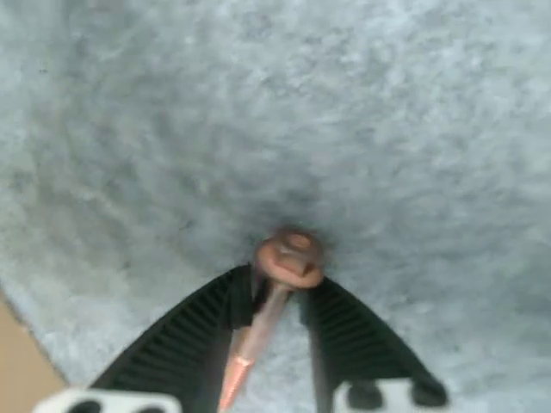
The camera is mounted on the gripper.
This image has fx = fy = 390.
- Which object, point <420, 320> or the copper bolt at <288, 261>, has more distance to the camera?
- point <420, 320>
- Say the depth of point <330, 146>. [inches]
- 4.2 in
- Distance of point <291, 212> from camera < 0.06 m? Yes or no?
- no
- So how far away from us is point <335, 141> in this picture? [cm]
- 10.7 cm
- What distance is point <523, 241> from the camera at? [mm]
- 109 mm
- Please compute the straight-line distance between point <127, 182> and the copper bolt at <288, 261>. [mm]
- 57 mm
